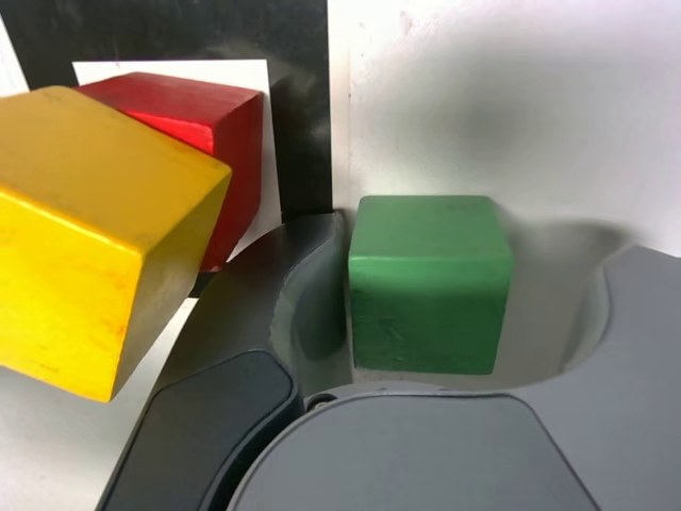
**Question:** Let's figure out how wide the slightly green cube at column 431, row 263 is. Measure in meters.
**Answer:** about 0.039 meters

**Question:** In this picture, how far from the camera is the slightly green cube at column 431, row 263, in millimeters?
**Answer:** about 101 millimeters

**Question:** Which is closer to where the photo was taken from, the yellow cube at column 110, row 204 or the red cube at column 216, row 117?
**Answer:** the yellow cube

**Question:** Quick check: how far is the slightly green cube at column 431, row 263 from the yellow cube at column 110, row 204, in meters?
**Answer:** about 0.069 meters

